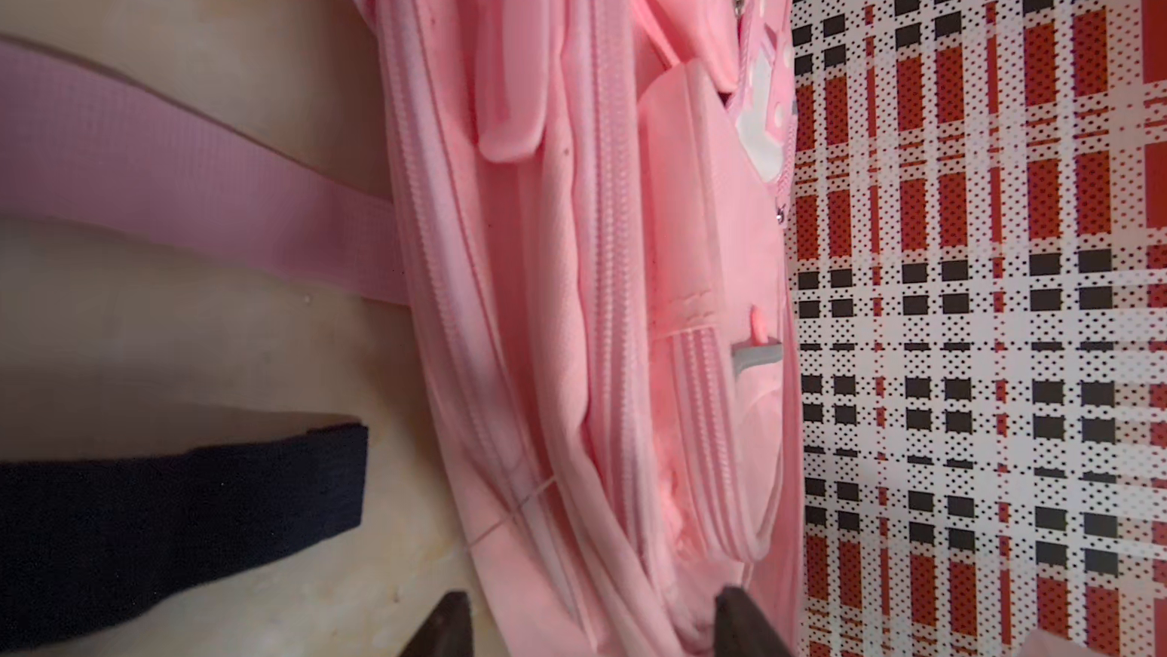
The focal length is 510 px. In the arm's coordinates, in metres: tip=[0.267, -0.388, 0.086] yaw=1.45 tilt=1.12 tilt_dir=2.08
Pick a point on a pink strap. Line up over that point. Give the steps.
Pink strap: at (95, 146)
Where the gripper would land: (351, 550)
Error right in the image: about -0.056 m
Error up in the image: about 0.080 m
Image right, in the arm's axes = (cos(yaw), sin(yaw)) = (cos(1.45), sin(1.45)) = (0.121, 0.993)
Image up, in the arm's axes = (-sin(yaw), cos(yaw)) = (-0.993, 0.121)
Move = error right * image right + error up * image up = -0.056 * (0.121, 0.993) + 0.080 * (-0.993, 0.121) = (-0.086, -0.046) m
Target = tip + move = (0.267, -0.388) + (-0.086, -0.046) = (0.181, -0.434) m
Length of the move = sqrt((-0.086)^2 + (-0.046)^2) = 0.098 m
Lined up already (within 0.02 m)? 0.098 >= 0.02, so no
